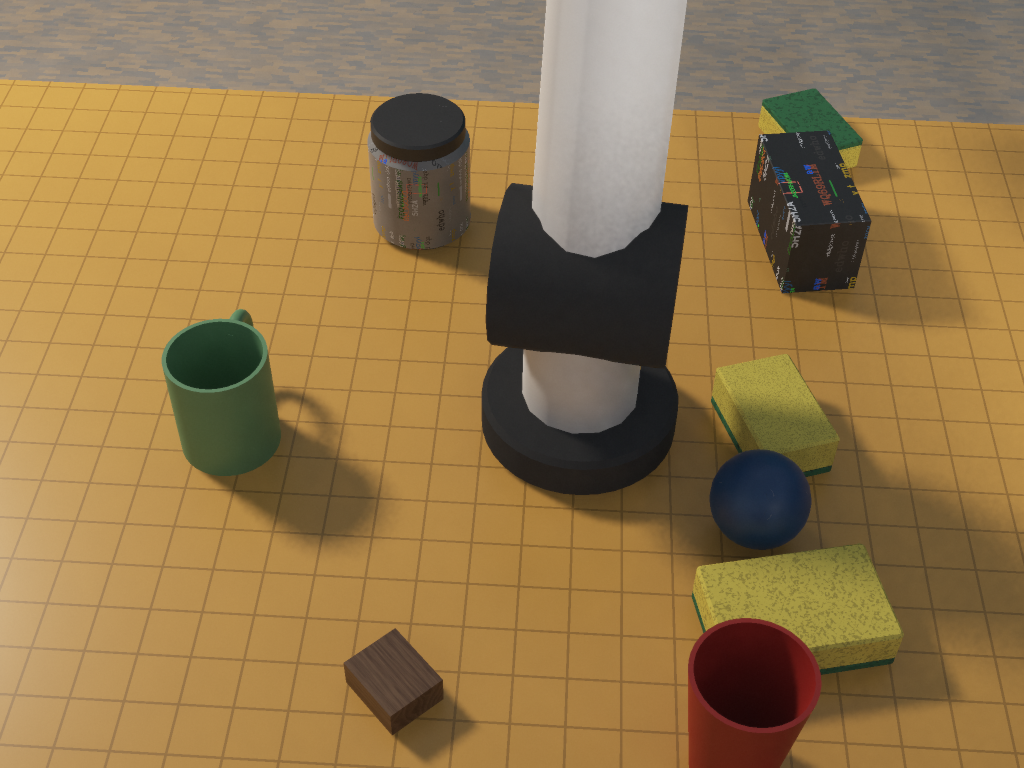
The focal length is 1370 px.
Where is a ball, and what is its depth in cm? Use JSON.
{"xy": [760, 499], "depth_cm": 87.9}
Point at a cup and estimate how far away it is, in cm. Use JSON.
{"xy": [749, 693], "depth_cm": 80.3}
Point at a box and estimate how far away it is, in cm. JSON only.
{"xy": [807, 211], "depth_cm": 106.2}
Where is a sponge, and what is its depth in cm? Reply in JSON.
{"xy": [808, 603], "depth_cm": 85.6}
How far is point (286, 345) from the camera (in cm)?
105.4
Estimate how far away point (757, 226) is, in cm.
115.7
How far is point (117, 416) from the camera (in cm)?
100.0
